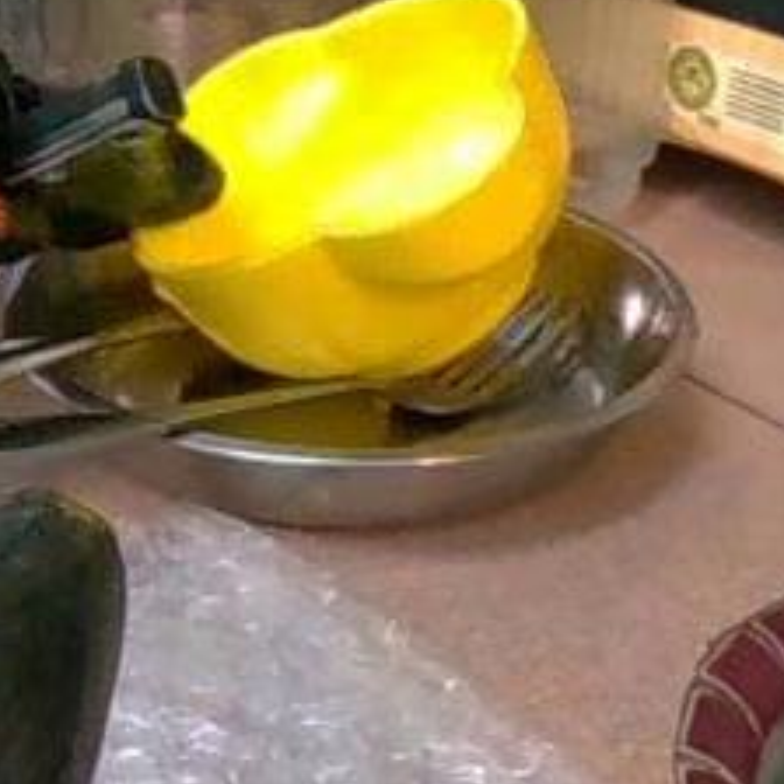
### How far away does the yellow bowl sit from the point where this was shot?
The range from the camera to the yellow bowl is 31.9 centimetres.

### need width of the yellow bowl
The yellow bowl measures 9.2 centimetres across.

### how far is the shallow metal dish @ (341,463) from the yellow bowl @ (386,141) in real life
The yellow bowl @ (386,141) and the shallow metal dish @ (341,463) are 8.8 centimetres apart.

